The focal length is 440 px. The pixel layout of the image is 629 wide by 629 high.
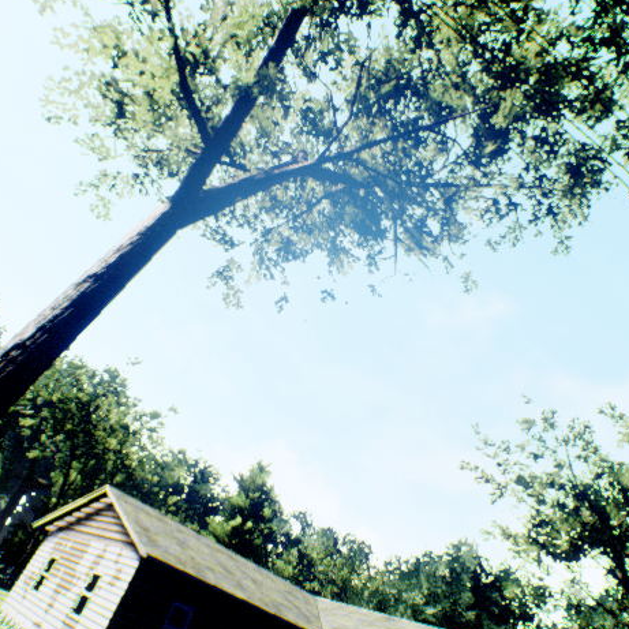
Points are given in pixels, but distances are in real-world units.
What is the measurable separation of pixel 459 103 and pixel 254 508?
211 feet

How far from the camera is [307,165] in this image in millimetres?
9215

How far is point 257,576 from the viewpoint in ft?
73.1

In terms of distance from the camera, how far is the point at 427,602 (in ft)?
192

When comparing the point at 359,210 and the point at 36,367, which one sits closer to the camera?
the point at 36,367

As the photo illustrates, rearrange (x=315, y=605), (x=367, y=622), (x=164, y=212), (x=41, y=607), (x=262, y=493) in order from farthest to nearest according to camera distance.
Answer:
(x=262, y=493) → (x=315, y=605) → (x=367, y=622) → (x=41, y=607) → (x=164, y=212)

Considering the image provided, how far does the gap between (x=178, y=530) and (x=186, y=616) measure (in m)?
9.88

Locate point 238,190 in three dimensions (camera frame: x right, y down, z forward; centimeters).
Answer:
(-153, -250, 881)

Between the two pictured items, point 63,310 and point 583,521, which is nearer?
point 63,310

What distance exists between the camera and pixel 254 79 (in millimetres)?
7848

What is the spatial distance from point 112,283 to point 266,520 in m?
64.9

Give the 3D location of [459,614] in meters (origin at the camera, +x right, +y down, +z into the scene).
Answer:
(19.29, 39.99, 57.60)

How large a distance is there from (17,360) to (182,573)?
13837 mm

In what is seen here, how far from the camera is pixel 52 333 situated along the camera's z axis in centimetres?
556

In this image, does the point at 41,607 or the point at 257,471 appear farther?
the point at 257,471

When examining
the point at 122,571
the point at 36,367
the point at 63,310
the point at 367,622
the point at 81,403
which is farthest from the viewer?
the point at 81,403

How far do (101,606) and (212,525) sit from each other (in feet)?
160

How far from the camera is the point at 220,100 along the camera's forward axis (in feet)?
41.0

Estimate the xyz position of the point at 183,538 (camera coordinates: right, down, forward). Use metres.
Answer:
(-6.00, 10.26, 19.96)

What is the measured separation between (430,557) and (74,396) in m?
56.6

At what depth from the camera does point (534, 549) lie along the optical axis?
32584 mm

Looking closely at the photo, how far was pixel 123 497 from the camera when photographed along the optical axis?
65.6 ft

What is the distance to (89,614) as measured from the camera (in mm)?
15731
